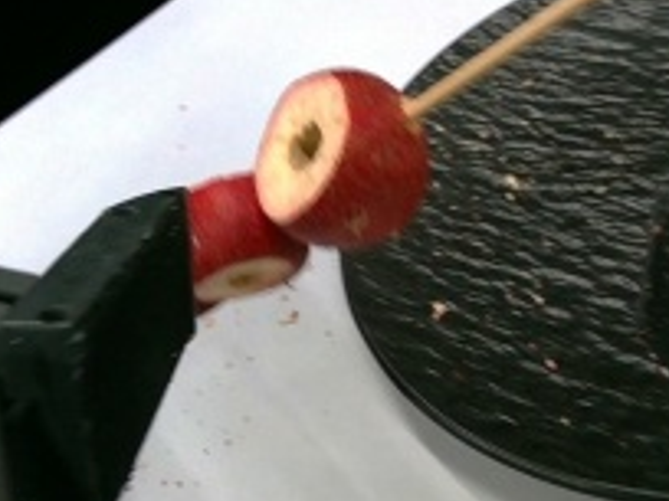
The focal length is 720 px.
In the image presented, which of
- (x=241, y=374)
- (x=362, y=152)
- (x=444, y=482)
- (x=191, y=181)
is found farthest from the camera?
(x=191, y=181)

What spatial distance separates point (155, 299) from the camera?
8.7cm

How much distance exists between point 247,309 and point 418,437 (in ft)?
0.301

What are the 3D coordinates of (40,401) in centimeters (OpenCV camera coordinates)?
(-2.8, 1.4, 7.0)

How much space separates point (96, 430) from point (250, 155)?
271 millimetres

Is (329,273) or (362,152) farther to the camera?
(329,273)

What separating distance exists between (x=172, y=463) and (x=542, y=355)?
0.127m

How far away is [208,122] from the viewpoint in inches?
14.79

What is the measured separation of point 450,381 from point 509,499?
3.2 cm

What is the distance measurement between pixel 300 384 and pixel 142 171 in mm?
186

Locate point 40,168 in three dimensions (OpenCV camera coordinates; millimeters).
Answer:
(-179, -51, 439)

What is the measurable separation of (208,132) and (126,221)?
28.7cm

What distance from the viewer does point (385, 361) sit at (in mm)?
195

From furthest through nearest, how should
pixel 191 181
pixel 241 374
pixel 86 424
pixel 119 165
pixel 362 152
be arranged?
pixel 119 165
pixel 191 181
pixel 241 374
pixel 362 152
pixel 86 424

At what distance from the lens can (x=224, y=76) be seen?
1.317 feet

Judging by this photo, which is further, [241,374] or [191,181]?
[191,181]

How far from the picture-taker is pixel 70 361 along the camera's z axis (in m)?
0.068

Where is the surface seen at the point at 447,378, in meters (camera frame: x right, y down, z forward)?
(0.029, 0.033, 0.186)

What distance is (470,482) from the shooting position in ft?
0.615

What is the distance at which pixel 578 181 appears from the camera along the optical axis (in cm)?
21.9

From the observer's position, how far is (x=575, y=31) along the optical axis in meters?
0.256

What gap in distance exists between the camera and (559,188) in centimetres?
22.2

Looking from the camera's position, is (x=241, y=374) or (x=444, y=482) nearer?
(x=444, y=482)
